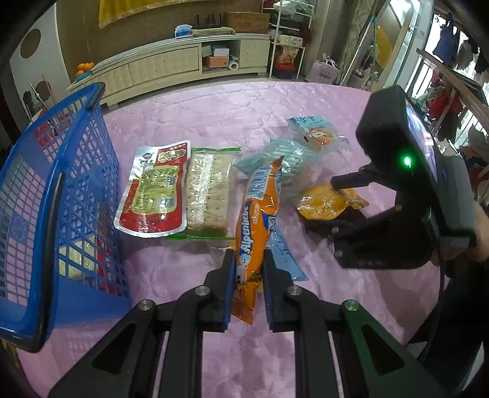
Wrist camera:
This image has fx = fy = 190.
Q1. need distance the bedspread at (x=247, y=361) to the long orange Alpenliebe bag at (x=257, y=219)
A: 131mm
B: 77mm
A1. A

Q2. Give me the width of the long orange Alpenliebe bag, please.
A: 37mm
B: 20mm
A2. B

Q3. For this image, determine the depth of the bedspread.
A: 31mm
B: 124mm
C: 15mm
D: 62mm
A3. B

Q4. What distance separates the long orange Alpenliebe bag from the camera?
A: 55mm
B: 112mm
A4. B

